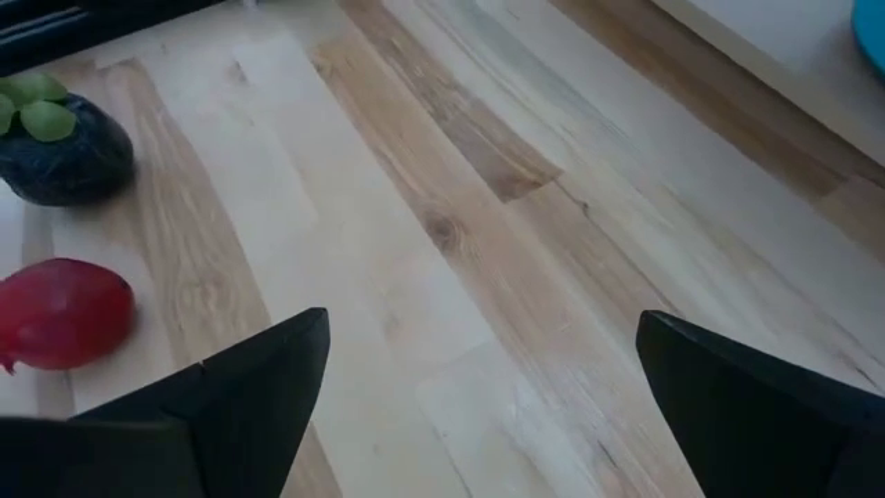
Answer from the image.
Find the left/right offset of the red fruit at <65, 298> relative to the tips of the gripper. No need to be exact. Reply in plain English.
The arm's lateral step to align the jaws with the red fruit at <65, 298> is 0.17 metres left.
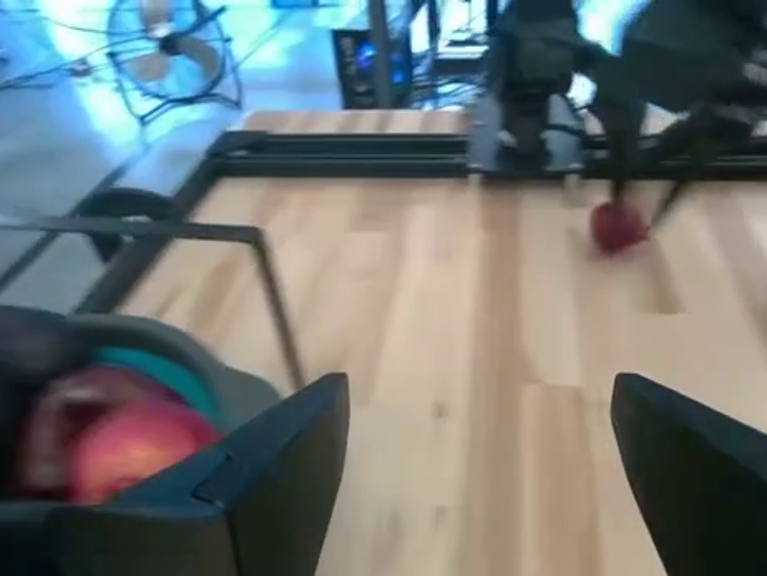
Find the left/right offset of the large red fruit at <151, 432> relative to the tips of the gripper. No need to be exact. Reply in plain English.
The arm's lateral step to align the jaws with the large red fruit at <151, 432> is 0.11 metres left.
